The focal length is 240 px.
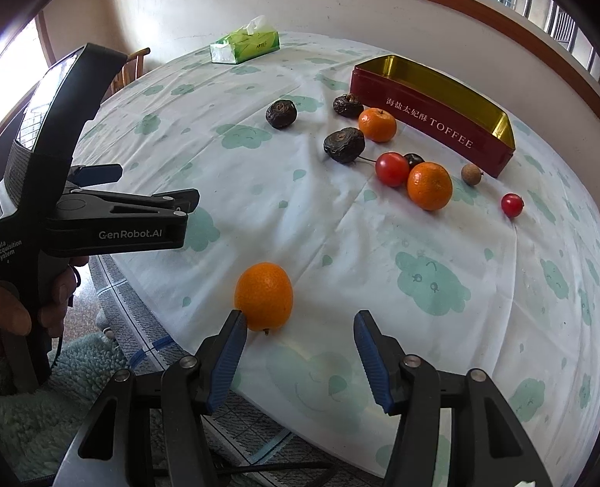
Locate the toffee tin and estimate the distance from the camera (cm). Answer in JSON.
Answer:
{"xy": [434, 111], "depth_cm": 22.1}

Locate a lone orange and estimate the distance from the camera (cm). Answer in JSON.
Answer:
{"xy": [263, 295], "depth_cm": 12.5}

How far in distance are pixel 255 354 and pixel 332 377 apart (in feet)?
0.163

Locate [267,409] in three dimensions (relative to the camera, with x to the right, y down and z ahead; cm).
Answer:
(-2.0, 9.9, 11.7)

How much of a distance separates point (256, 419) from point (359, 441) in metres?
0.066

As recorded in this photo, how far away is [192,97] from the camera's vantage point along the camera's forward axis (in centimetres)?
30.8

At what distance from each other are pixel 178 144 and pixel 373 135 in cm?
22.2

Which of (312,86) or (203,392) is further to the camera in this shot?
(312,86)

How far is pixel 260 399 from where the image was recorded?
0.120 m

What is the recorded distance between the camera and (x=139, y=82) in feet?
1.346

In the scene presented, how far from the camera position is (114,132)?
0.934ft

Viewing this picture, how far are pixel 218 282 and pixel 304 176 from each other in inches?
4.56

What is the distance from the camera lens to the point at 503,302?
0.482 feet

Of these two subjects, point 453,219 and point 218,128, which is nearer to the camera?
point 453,219

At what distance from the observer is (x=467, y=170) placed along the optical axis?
0.202 meters

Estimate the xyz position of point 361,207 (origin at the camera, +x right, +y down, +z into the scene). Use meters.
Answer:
(0.051, -0.030, 0.190)

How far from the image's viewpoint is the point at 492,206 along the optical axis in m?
0.199

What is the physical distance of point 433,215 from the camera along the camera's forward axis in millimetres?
189

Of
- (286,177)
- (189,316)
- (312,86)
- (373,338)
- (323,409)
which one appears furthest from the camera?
(312,86)
